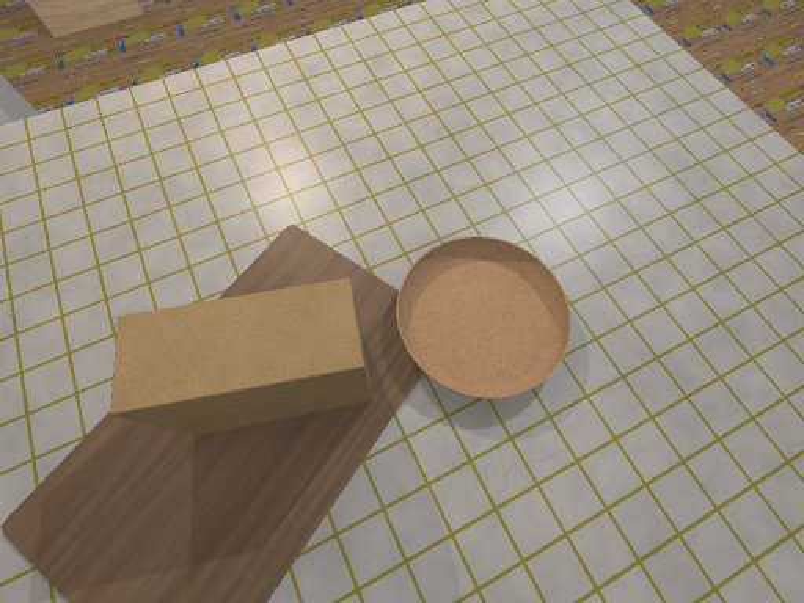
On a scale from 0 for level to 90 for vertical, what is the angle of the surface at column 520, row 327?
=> about 0°
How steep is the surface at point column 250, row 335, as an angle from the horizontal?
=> about 0°
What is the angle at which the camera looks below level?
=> about 66°
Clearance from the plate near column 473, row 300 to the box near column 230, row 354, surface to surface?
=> about 3cm
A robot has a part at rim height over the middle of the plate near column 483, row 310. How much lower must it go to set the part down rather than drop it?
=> about 2cm
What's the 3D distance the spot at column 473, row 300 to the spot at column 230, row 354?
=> about 23cm
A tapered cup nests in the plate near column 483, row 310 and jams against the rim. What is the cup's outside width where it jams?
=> about 16cm
